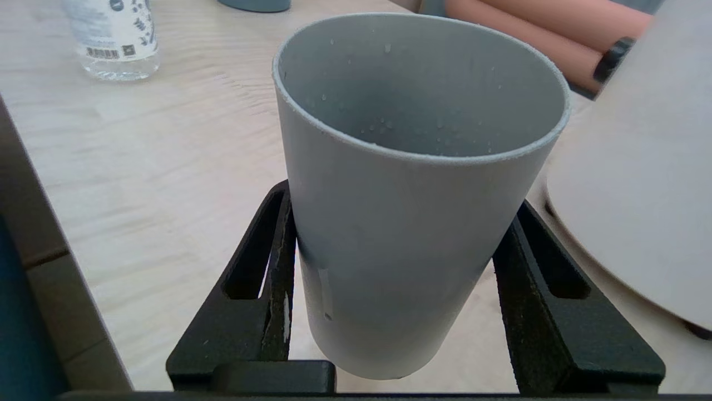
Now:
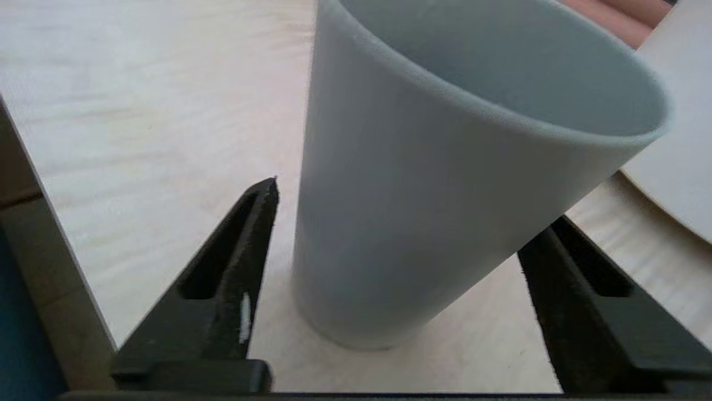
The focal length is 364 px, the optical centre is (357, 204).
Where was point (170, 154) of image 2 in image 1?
[186, 255]
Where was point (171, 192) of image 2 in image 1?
[189, 290]
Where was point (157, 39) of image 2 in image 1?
[171, 148]
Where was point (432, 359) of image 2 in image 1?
out of view
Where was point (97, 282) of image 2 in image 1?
[136, 373]
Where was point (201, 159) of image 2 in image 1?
[211, 257]
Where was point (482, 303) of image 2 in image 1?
[438, 370]
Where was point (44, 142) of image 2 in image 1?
[89, 255]
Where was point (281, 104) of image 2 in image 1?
hidden
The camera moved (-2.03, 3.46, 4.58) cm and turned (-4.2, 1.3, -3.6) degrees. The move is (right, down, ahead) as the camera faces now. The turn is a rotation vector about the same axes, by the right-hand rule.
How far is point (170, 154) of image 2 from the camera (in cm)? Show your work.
Match in image 1: (186, 255)
Lens distortion: small
Without the rotation = (186, 255) rotated by (4.2, -1.3, 3.6) degrees = (175, 217)
Parallax in y = 217 - 154 = 63 px
Pixels from centre = 217 - 204 = 13 px
Depth = (focal length · move down - pixels from centre · move ahead) / parallax = (364 · 3.46 - 13 · 4.58) / 63 = (1259.44 - 59.54) / 63 = 1199.9 / 63 = 19.0 cm
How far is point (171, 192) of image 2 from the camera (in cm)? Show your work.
Match in image 1: (189, 290)
Lens distortion: small
Without the rotation = (189, 290) rotated by (4.2, -1.3, 3.6) degrees = (177, 252)
Parallax in y = 252 - 192 = 60 px
Pixels from centre = 252 - 204 = 48 px
Depth = (focal length · move down - pixels from centre · move ahead) / parallax = (364 · 3.46 - 48 · 4.58) / 60 = (1259.44 - 219.84) / 60 = 1039.6 / 60 = 17.3 cm
